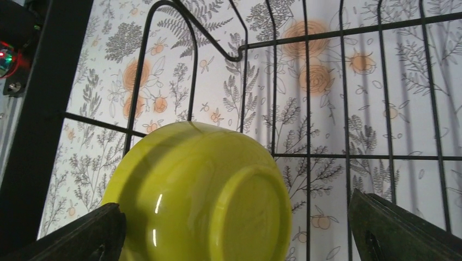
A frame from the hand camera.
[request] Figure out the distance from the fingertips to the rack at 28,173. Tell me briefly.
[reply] Estimated at 3.1 inches.
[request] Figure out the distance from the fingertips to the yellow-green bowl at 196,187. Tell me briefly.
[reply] Estimated at 0.8 inches.
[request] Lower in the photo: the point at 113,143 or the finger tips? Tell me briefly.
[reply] The finger tips are lower in the photo.
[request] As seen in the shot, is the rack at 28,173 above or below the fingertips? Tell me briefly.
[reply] In the shot, the rack at 28,173 is above the fingertips.
